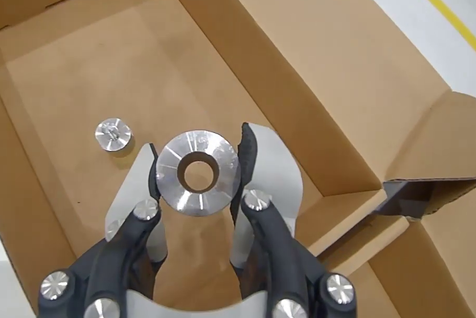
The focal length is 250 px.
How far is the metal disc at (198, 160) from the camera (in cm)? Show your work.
Actual span ≈ 3.9 cm
Edges: (198, 130), (198, 216)
Span in pixels = 216 - 130 = 86 px
Depth = focal length * actual span / span in pixels = 250 * 3.9 / 86 = 11.3 cm
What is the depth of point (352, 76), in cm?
20.4
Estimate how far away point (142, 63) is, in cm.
24.6
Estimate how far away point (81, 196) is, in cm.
20.8
